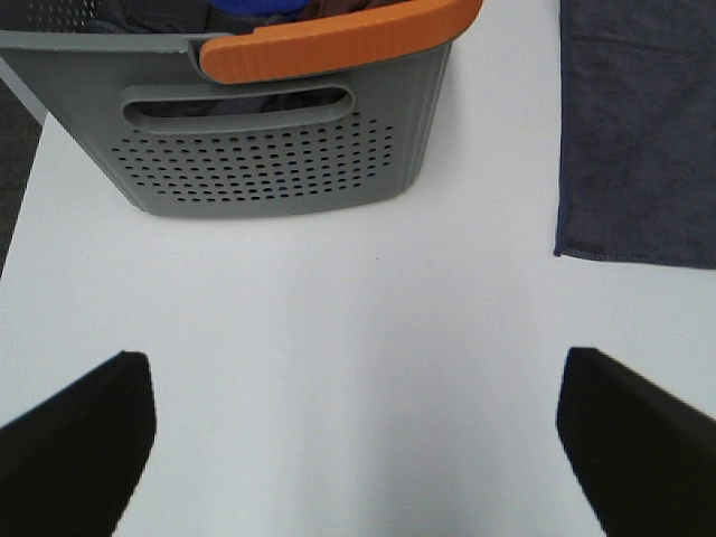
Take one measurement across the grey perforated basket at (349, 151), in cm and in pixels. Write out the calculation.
True size ≈ 22.8 cm
Edge pixels: (39, 97), (426, 142)
Size in pixels = sqrt((426 - 39)^2 + (142 - 97)^2) = 390 px
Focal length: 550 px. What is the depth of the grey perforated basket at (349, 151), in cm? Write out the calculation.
Depth = focal length * true size / size in pixels = 550 * 22.8 / 390 = 32.2 cm
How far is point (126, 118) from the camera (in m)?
0.291
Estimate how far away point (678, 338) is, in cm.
38.1
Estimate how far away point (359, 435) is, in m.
0.355
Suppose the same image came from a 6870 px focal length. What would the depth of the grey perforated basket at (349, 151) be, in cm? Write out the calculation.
Depth = focal length * true size / size in pixels = 6870 * 22.8 / 390 = 401.6 cm
